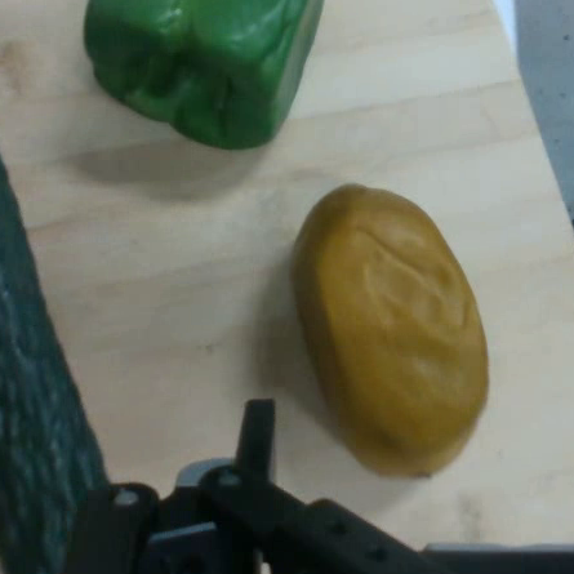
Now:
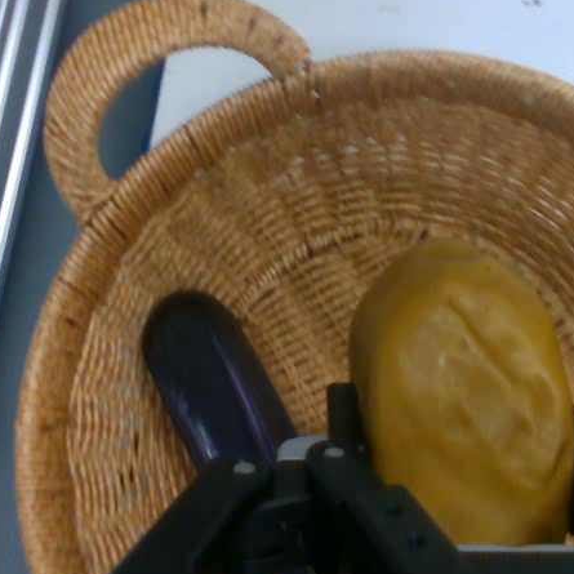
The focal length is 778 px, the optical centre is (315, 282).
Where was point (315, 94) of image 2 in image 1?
out of view
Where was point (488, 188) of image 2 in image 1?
out of view
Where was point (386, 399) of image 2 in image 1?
moved
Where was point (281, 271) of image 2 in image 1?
out of view
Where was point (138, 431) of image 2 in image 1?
out of view
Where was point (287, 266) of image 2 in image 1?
out of view
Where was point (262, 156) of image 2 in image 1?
out of view
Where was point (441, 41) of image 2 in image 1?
out of view
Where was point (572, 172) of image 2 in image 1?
out of view
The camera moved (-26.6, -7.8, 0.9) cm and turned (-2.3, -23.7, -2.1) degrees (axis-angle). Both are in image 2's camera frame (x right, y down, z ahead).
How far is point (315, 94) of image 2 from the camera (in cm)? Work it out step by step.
In image 1: out of view, so can't triangulate
Depth by eye ≈ 32.0 cm
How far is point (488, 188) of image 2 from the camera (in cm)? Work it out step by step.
In image 1: out of view, so can't triangulate
Depth by eye ≈ 33.2 cm
